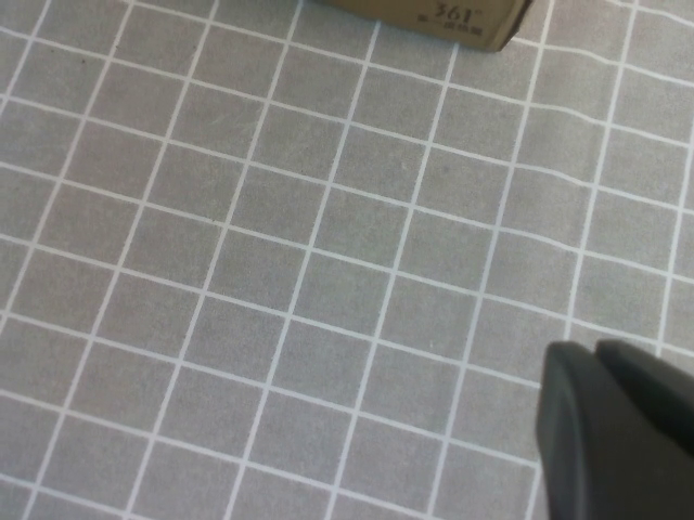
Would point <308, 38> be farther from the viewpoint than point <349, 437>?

yes

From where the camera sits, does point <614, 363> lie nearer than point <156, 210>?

yes

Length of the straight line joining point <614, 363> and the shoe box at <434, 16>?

It's about 12.3 in.

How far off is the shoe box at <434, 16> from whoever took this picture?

It's 14.6 in away.

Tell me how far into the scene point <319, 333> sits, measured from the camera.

Its depth is about 13.7 in.

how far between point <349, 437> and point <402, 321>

My estimate is 2.6 in.

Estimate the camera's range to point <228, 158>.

Somewhere near 14.6 in.

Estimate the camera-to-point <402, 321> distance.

Somewhere near 13.7 in.

